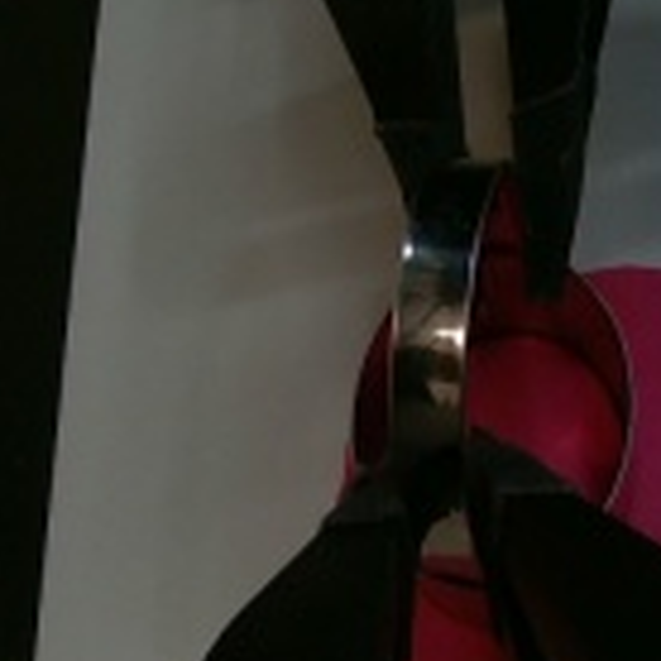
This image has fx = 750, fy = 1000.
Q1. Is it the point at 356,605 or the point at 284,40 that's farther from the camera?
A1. The point at 284,40.

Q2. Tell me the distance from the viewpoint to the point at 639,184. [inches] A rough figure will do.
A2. 6in.

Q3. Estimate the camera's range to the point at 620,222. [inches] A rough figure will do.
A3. 6in.

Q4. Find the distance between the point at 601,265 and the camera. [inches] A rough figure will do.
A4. 6in.

